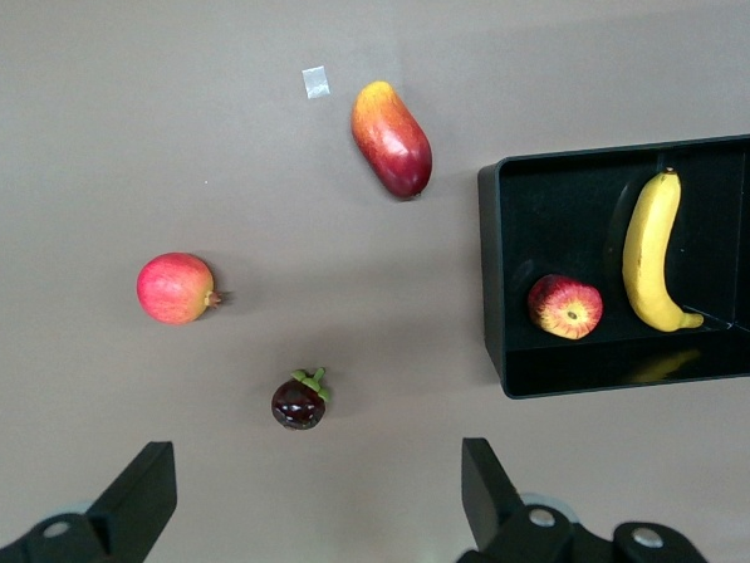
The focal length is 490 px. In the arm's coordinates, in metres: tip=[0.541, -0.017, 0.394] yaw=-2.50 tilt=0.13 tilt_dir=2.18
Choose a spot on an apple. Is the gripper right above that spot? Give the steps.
Apple: pixel (564, 306)
Where the gripper would land: (344, 247)
Error right in the picture ~ 0.228 m
Error up in the picture ~ -0.054 m
Picture right, in the arm's axes = (cos(yaw), sin(yaw)) = (cos(-2.50), sin(-2.50)) = (-0.801, -0.598)
Picture up, in the arm's axes = (-sin(yaw), cos(yaw)) = (0.598, -0.801)
Move = error right * picture right + error up * picture up = 0.228 * (-0.801, -0.598) + (-0.054) * (0.598, -0.801) = (-0.215, -0.093) m
New position = tip + move = (0.541, -0.017) + (-0.215, -0.093) = (0.326, -0.110) m
Distance to move = sqrt((-0.215)**2 + (-0.093)**2) = 0.234 m
Lined up (within 0.02 m)? 0.234 >= 0.02, so no
